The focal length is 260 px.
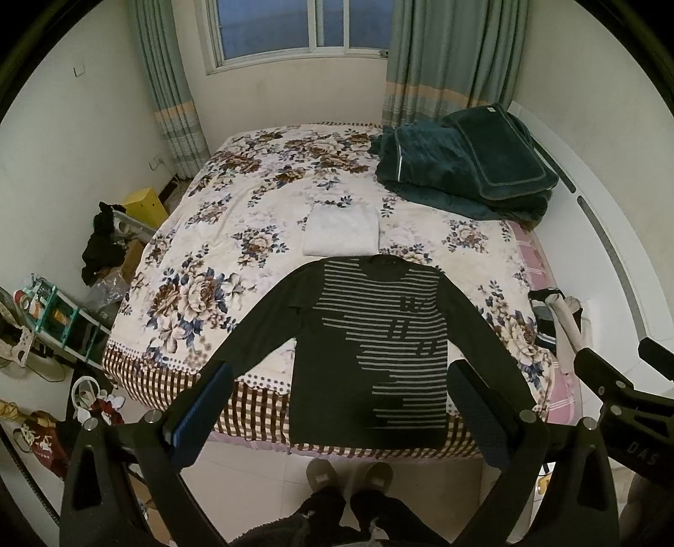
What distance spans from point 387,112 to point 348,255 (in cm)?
118.2

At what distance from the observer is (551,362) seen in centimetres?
62.9

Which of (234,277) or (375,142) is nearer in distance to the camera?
(234,277)

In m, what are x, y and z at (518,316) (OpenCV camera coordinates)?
(0.637, 0.102, 0.744)

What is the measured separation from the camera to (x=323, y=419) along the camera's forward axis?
0.599 meters

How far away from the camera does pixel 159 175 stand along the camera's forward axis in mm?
1685

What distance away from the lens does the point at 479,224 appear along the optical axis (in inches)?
37.45

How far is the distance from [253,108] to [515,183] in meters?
1.750

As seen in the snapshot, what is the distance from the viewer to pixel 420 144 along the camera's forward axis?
0.948 m

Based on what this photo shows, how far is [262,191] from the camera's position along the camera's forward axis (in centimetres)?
105.7

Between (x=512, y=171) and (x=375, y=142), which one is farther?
(x=375, y=142)

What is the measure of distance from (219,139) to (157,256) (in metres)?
1.389

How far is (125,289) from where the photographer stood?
1138 millimetres

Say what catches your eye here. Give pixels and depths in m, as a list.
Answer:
- folded white garment (341,234): 0.866 m
- dark striped sweater (371,337): 0.718 m
- bed (202,261): 0.861 m

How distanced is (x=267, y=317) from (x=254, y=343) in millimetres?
90

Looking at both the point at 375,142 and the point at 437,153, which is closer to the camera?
the point at 437,153

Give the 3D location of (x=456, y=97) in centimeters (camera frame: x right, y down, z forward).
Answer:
(76.0, -122.0, 119.3)

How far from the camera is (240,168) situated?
1.167 m
